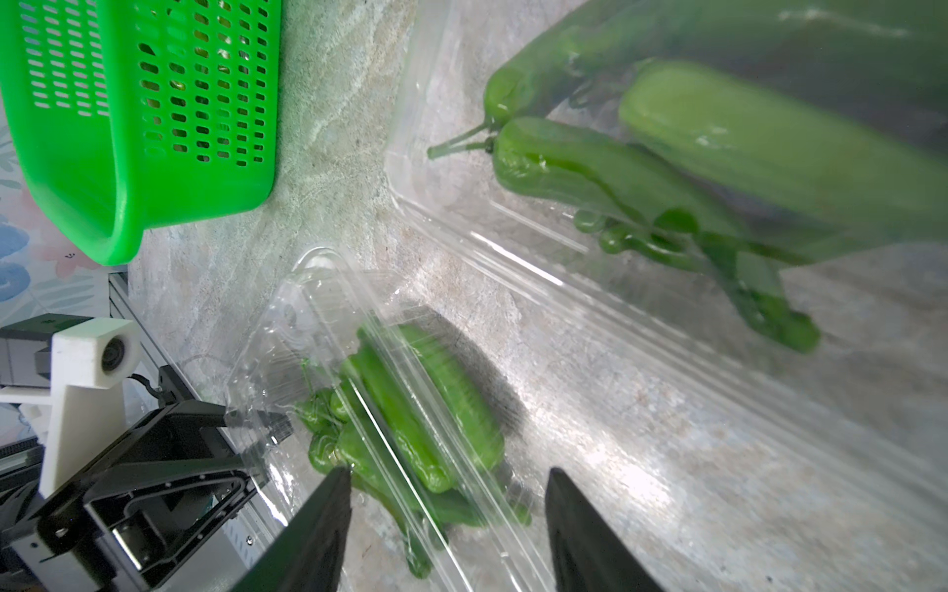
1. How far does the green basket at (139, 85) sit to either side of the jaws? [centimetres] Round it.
Left 15 centimetres.
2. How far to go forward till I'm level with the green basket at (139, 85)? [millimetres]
115 millimetres.
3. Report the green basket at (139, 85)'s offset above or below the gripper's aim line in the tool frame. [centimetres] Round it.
Up 10 centimetres.
